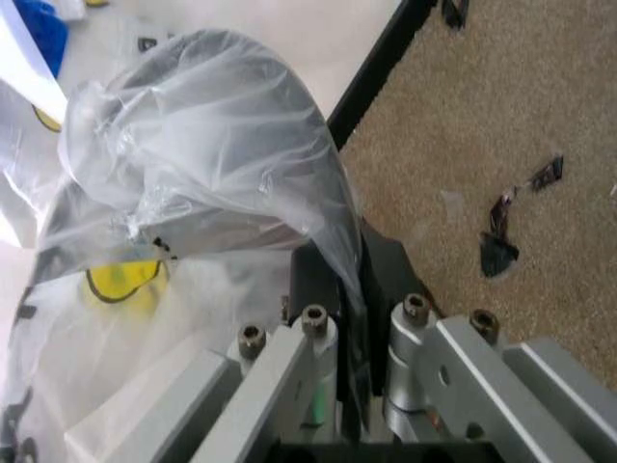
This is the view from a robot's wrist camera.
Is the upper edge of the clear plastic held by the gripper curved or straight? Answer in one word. Curved
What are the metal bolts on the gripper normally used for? Fastening parts together
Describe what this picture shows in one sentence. A metal gripper is holding a piece of clear, crinkled plastic, with a speckled brown surface and some small dark pieces on the right and more plastic with a yellow patch on the left.
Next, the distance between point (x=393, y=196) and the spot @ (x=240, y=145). They're about 35.6 cm apart.
